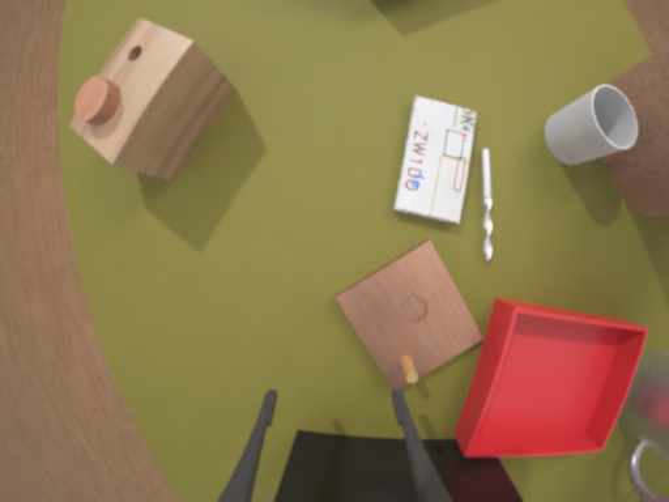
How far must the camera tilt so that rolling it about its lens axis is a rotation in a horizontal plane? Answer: Approximately 5°
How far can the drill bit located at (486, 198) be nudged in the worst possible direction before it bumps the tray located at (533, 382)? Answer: Approximately 2.4 cm
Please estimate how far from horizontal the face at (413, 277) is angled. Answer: Approximately 0°
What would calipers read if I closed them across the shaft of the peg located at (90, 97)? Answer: Approximately 2.4 cm
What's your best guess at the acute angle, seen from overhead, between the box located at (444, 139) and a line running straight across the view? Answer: Approximately 78°
